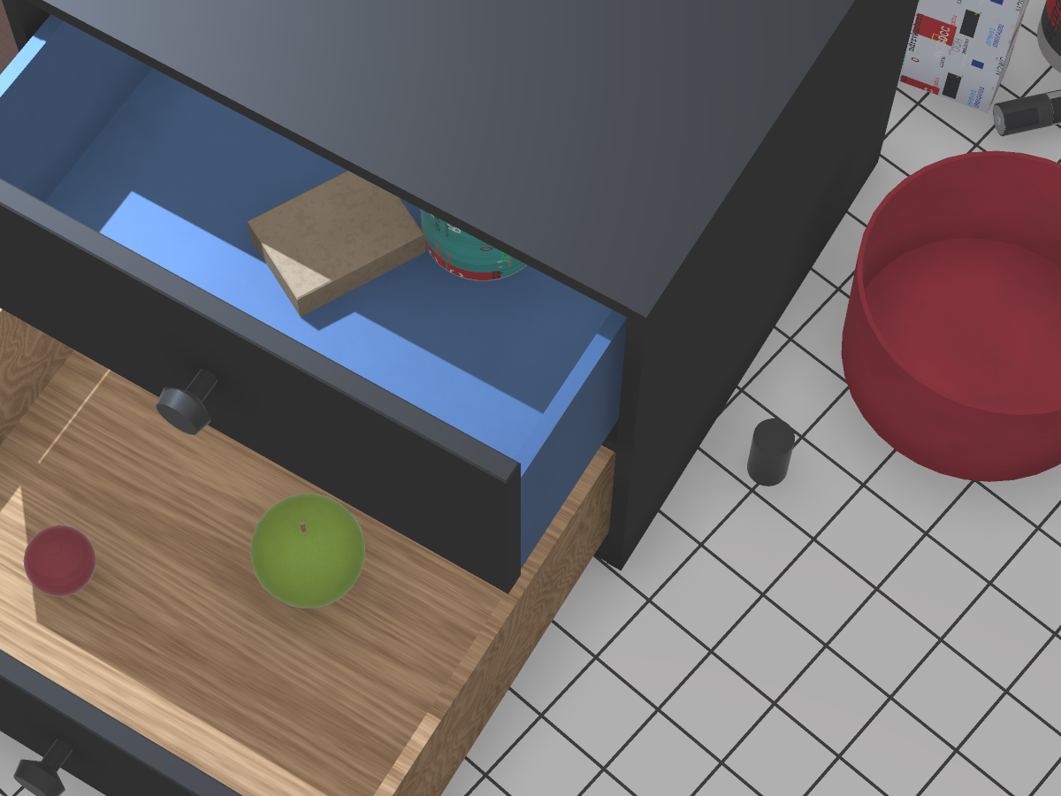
Judging by eye, the box @ (335,240) is 1.26 meters from the camera.
Relative to the camera, the battery @ (1027,113) sits at a depth of 1.49 meters.
The estimated depth of the cylinder @ (770,452) from the camera is 1.36 meters.
Along the camera's viewing axis, point (506,23) is 1.17 meters out.
